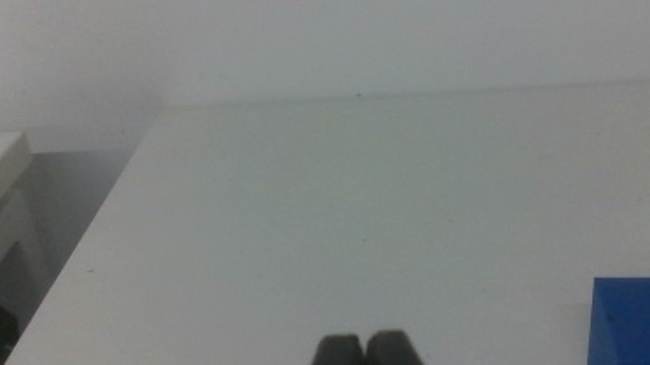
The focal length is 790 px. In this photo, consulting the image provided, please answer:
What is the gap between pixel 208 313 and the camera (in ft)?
1.32

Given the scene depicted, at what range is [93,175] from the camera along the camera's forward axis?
0.68 m

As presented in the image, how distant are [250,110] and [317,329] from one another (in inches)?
10.97

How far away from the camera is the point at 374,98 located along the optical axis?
62.2 cm

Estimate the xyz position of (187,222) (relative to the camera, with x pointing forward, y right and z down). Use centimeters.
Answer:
(48.5, -8.4, 2.5)

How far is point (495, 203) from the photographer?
1.540 feet

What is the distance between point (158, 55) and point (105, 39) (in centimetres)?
4.1

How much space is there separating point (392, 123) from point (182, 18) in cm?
17.9

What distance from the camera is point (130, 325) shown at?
0.40 metres

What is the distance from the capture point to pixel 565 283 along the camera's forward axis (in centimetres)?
39.5

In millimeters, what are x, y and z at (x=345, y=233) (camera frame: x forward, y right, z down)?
(457, 12, 29)

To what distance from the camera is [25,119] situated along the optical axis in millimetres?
655

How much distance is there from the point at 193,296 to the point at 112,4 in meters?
0.28

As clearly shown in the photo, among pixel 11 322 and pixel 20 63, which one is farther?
pixel 20 63

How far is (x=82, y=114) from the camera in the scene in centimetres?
65.0

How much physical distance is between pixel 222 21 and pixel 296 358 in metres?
0.32

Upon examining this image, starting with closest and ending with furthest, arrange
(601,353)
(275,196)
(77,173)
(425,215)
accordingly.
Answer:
(601,353)
(425,215)
(275,196)
(77,173)

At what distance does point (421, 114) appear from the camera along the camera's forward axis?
1.939 ft

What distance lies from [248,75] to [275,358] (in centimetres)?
30.6

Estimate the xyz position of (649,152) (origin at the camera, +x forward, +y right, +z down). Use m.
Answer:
(0.504, 0.208, -0.019)

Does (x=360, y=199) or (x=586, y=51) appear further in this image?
(x=586, y=51)

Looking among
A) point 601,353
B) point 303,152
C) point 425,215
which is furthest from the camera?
point 303,152
